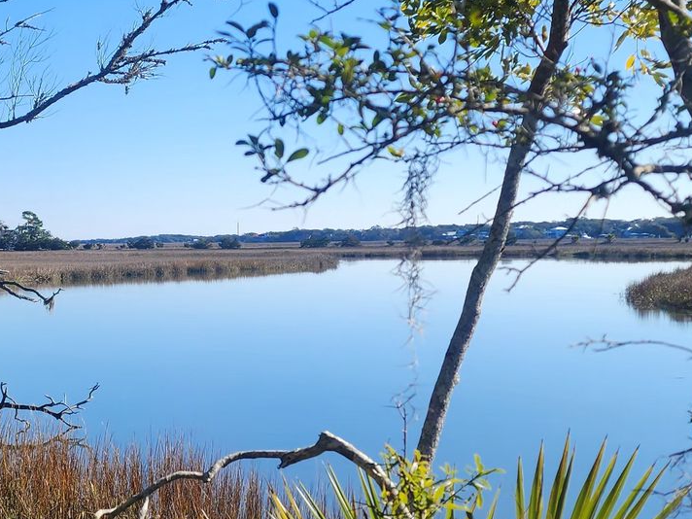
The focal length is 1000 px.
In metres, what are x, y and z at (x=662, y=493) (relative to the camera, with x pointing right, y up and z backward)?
(0.52, -0.40, -1.80)

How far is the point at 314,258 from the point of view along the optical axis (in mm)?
38306

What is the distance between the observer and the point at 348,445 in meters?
2.62

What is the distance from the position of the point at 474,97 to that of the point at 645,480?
1.45 meters

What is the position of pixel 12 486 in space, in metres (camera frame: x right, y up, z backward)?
(-1.98, -1.35, -5.66)

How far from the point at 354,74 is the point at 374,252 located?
463 millimetres

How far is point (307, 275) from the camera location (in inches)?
1282

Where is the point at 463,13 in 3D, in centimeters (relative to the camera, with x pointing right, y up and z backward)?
(25, 55, -233)

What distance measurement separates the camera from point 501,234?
9.76 feet

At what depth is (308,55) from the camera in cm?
164

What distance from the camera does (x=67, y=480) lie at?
576cm

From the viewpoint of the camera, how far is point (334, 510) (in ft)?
20.9

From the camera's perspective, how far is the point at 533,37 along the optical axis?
2.18m

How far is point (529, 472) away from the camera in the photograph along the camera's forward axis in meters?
7.28
